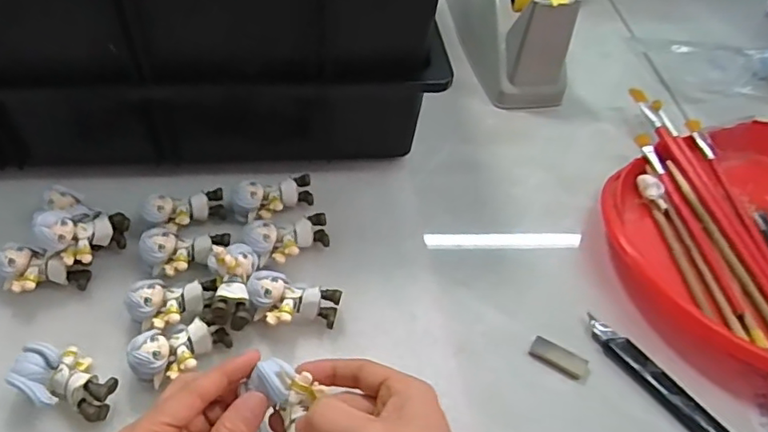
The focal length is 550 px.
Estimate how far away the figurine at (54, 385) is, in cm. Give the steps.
Edges: (8, 371), (110, 409)
True size: about 6.6 cm
Apparent size = sqrt((110 - 8)^2 + (409 - 371)^2) = 109 px
Depth = focal length * true size / apparent size = 550 * 6.6 / 109 = 33.3 cm
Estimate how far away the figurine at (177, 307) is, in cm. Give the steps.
Edges: (125, 302), (210, 301)
True size: about 5.7 cm
Apparent size = sqrt((210 - 125)^2 + (302 - 301)^2) = 85 px
Depth = focal length * true size / apparent size = 550 * 5.7 / 85 = 36.9 cm
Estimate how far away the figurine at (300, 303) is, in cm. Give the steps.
Edges: (246, 286), (338, 311)
True size: about 6.4 cm
Apparent size = sqrt((338 - 246)^2 + (311 - 286)^2) = 95 px
Depth = focal length * true size / apparent size = 550 * 6.4 / 95 = 37.1 cm
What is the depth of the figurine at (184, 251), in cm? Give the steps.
Edges: (140, 236), (230, 244)
True size: about 6.5 cm
Apparent size = sqrt((230 - 140)^2 + (244 - 236)^2) = 90 px
Depth = focal length * true size / apparent size = 550 * 6.5 / 90 = 39.7 cm
